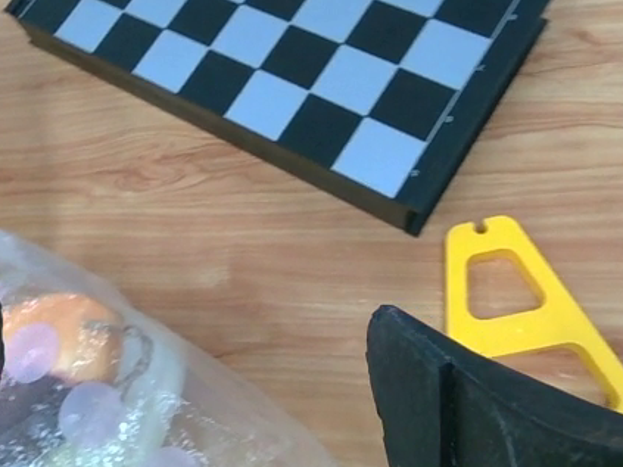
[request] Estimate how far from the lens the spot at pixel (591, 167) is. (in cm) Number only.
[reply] 36.8
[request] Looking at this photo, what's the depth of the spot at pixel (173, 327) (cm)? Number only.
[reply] 35.8
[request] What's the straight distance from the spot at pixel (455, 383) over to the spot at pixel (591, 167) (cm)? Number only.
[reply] 30.3
